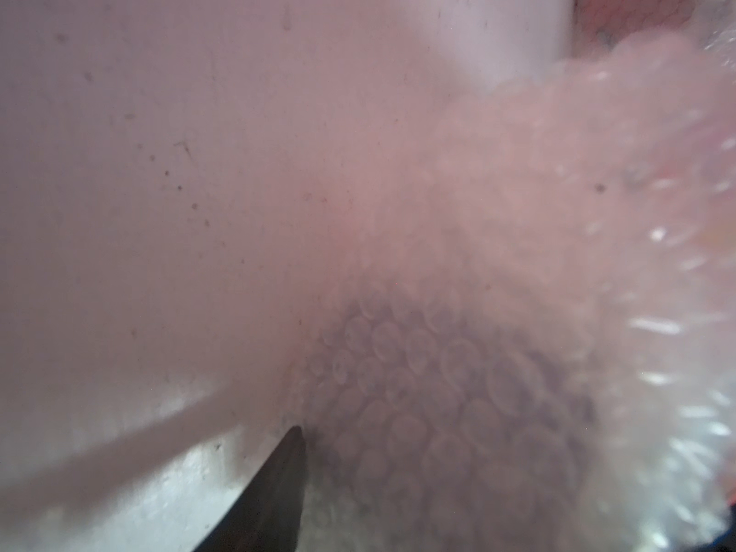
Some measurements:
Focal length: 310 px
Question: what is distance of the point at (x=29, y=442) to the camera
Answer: ~7.0 cm.

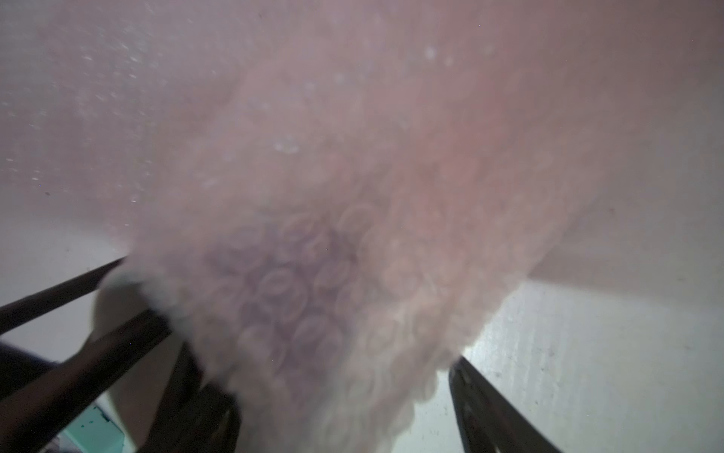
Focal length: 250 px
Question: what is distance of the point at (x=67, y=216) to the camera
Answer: ~24.2 cm.

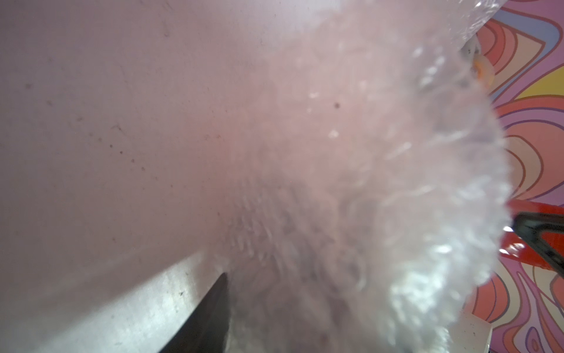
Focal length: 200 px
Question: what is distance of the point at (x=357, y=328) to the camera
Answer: ~7.1 cm.

